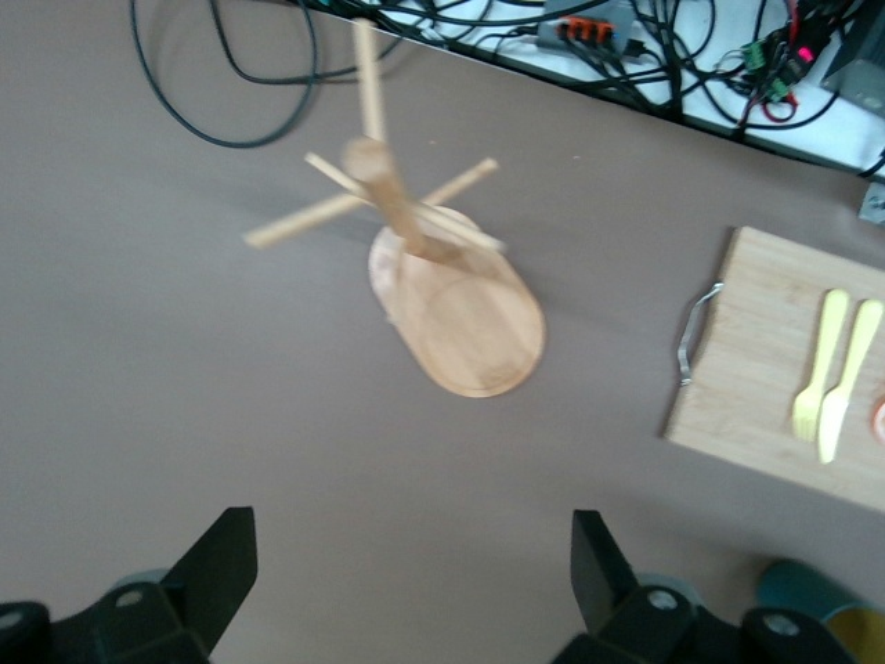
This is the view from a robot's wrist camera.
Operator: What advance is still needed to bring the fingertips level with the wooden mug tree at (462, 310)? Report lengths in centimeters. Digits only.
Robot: 41.1
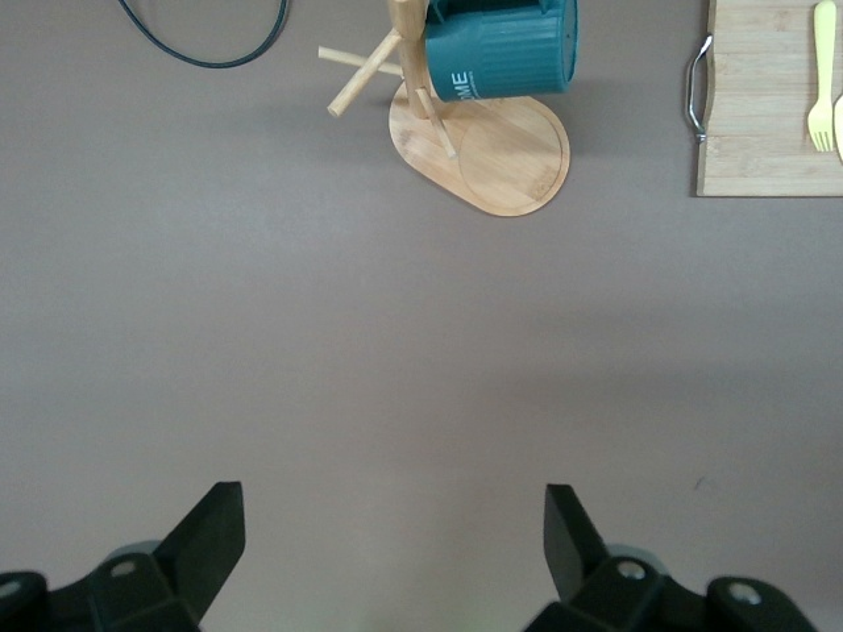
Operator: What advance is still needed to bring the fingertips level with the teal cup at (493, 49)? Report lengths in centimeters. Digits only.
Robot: 21.1
